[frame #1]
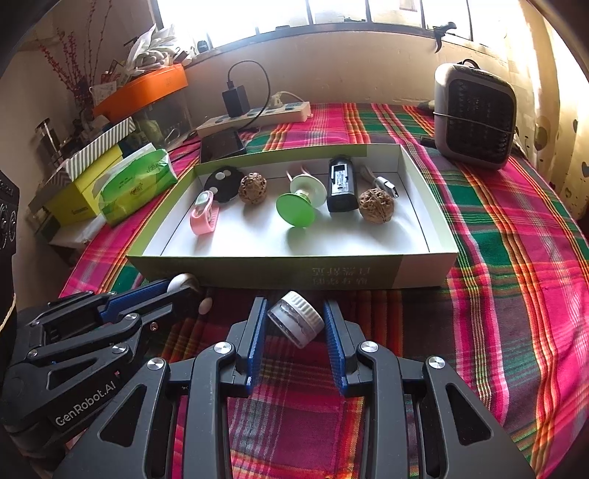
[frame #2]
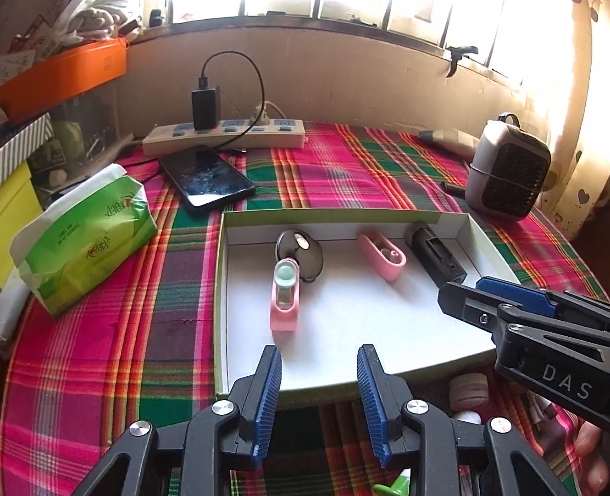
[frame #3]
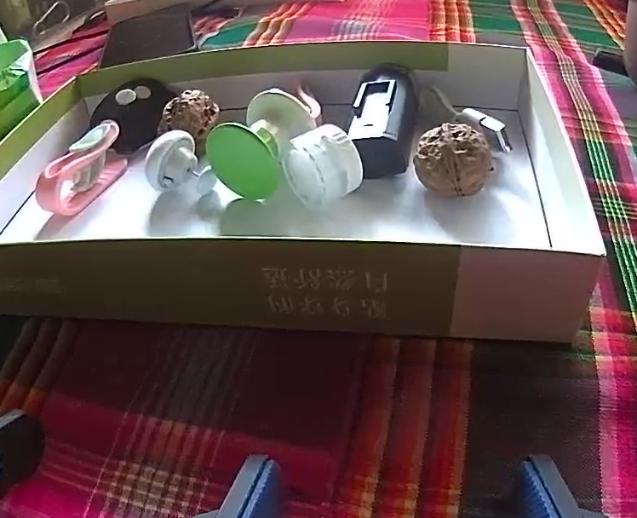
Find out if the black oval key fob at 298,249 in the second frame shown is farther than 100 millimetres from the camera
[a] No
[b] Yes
[b]
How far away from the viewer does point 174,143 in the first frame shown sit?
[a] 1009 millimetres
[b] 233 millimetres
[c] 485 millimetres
[c]
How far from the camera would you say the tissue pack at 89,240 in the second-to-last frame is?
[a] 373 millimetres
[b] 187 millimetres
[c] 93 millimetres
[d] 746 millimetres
[b]
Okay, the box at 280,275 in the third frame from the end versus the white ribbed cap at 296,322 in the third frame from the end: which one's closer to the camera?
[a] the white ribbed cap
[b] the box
[a]
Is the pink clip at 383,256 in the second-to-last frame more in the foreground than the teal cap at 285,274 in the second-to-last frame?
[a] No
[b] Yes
[a]
